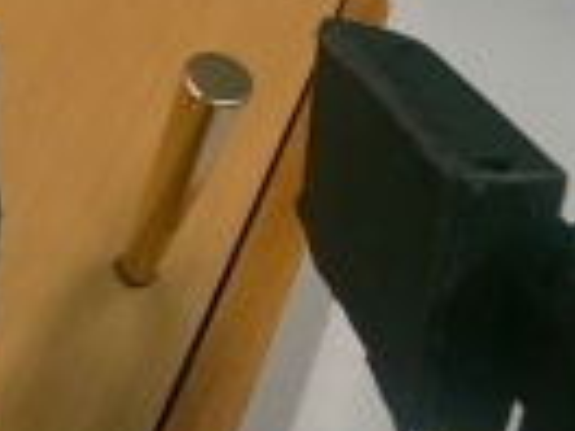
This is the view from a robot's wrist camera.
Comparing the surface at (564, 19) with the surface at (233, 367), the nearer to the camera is the surface at (233, 367).
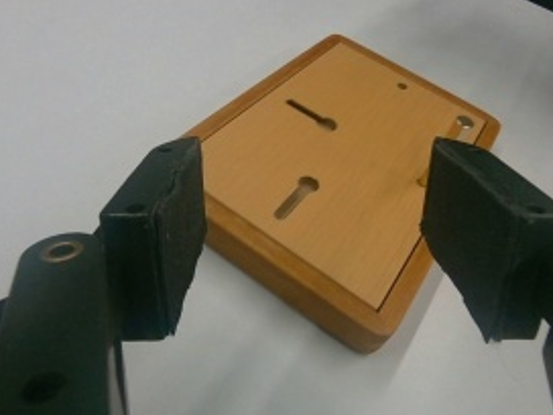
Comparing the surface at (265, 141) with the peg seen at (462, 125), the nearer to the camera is the surface at (265, 141).
